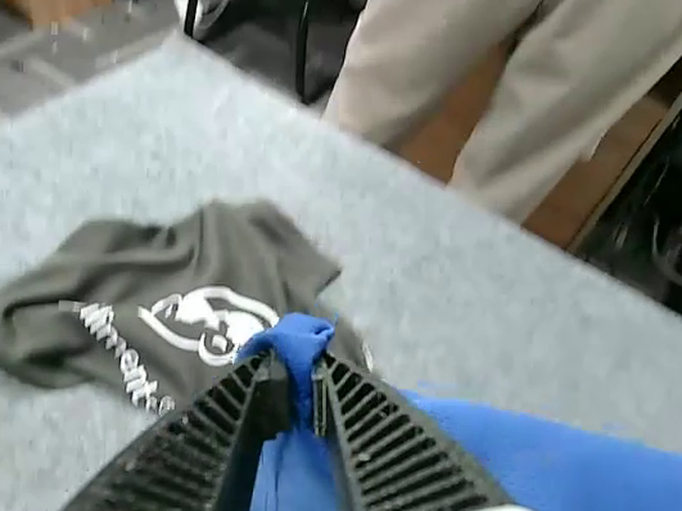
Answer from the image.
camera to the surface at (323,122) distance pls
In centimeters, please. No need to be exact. 65
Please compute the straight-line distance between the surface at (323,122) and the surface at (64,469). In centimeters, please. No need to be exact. 43
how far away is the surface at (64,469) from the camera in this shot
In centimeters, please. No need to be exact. 37
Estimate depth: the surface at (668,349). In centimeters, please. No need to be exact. 51
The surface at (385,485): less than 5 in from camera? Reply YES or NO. YES
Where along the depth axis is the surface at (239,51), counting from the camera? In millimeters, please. 1837
